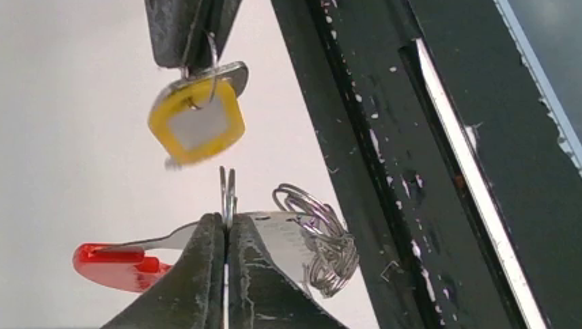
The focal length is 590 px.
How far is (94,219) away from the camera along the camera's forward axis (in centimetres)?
39.1

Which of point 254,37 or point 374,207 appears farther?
point 254,37

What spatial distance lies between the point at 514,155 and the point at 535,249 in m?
0.062

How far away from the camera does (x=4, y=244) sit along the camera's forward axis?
0.385m

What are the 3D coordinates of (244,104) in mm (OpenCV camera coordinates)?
(-35, -43, 420)

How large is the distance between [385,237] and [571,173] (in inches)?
4.98

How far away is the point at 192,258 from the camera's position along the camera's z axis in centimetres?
11.1

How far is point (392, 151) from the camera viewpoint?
403 mm

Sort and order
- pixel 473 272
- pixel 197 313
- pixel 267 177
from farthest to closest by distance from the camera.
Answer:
1. pixel 267 177
2. pixel 473 272
3. pixel 197 313

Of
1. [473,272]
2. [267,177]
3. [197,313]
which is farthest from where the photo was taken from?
[267,177]

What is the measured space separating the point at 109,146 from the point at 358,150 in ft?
0.579

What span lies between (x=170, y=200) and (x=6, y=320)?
0.133 m

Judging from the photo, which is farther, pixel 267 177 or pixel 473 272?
pixel 267 177

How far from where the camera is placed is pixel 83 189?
398 mm

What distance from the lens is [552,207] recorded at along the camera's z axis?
38.8cm

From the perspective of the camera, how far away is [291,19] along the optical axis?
451mm

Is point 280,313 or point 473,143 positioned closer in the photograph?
point 280,313

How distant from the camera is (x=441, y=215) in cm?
38.9

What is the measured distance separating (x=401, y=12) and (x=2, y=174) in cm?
31.4

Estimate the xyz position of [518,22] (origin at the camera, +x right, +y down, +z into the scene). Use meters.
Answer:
(0.162, -0.102, 0.433)

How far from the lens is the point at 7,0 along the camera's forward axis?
449 mm

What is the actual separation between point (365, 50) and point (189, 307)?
36.3 cm

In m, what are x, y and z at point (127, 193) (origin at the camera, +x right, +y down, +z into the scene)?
(-0.114, 0.020, 0.397)
